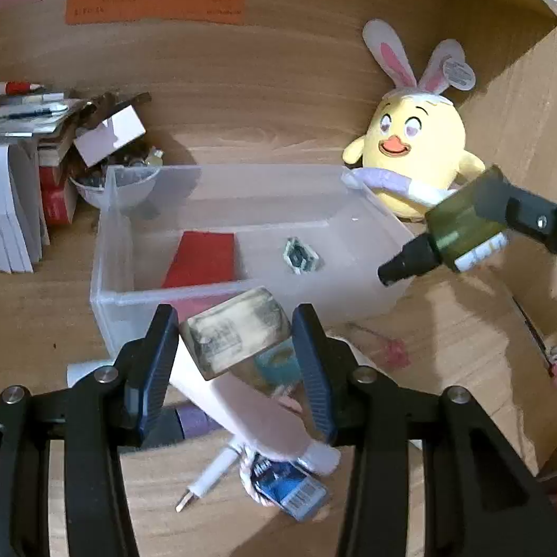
Working right-to-left across the frame, which of the red card located at column 203, row 259 and the yellow chick plush gets handled last, the red card located at column 203, row 259 or the yellow chick plush?
[1] the yellow chick plush
[2] the red card
2
For an observer opposite the camera and looking at it, does the yellow chick plush appear to the left of the red card located at column 203, row 259?
[1] no
[2] yes
2
